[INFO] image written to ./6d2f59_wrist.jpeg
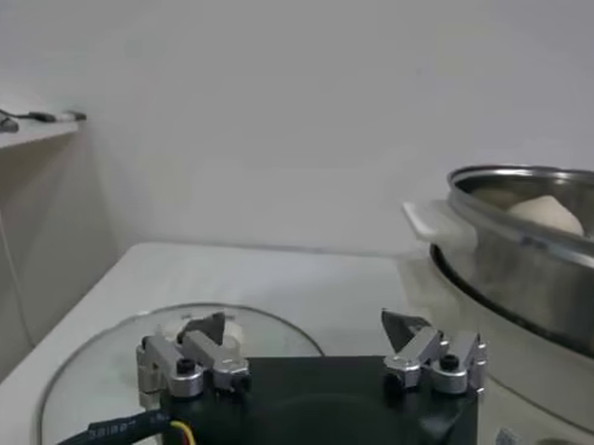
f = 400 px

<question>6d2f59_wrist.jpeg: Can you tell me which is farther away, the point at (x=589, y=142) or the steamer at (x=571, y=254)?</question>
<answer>the point at (x=589, y=142)</answer>
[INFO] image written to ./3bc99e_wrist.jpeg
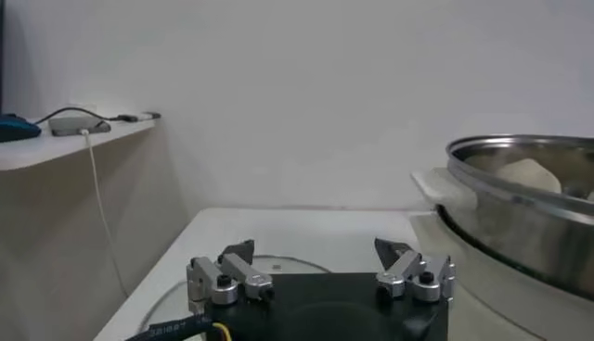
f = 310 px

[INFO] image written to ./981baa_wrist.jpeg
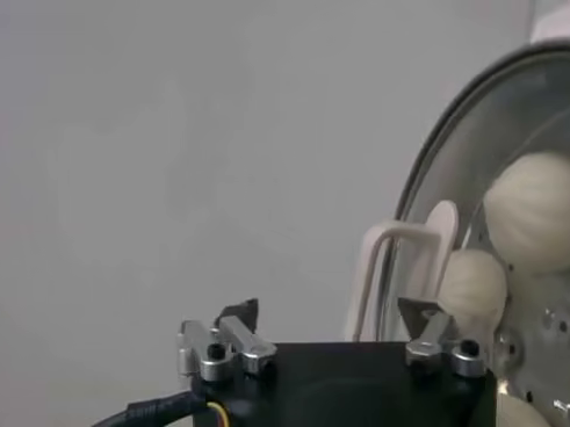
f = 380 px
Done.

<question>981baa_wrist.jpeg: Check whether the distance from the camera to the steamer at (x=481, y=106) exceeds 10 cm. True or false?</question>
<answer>true</answer>
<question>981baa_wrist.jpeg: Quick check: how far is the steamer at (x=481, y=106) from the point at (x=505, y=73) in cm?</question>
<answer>3.0 cm</answer>
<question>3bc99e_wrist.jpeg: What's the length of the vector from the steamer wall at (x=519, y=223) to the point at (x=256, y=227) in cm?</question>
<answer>48.3 cm</answer>
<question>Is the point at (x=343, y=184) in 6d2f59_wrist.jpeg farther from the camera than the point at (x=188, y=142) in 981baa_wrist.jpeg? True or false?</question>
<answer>true</answer>
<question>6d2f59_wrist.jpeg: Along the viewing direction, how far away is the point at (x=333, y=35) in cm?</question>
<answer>62.1 cm</answer>
